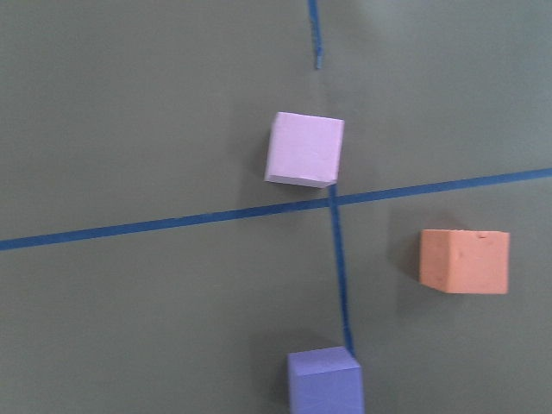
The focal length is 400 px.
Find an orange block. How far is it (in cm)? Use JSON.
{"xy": [464, 260], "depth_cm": 38.2}
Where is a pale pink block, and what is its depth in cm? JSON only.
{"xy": [303, 148], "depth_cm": 37.0}
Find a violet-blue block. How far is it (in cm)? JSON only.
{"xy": [324, 381], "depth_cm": 35.8}
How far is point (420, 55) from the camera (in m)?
0.45
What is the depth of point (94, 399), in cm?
40.1
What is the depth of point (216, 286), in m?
0.41
